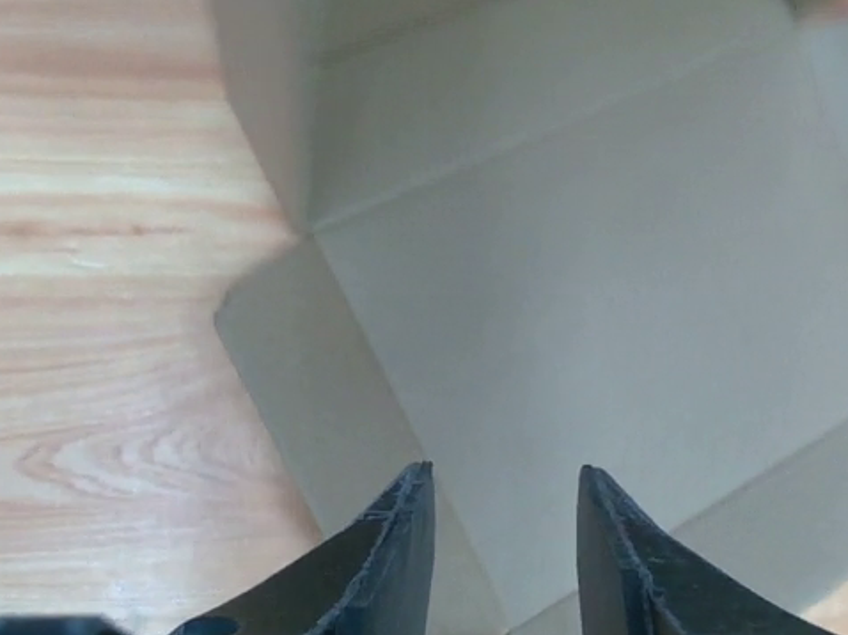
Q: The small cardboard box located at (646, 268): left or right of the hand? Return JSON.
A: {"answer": "right"}
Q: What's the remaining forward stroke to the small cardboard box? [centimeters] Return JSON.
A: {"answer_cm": 17.4}
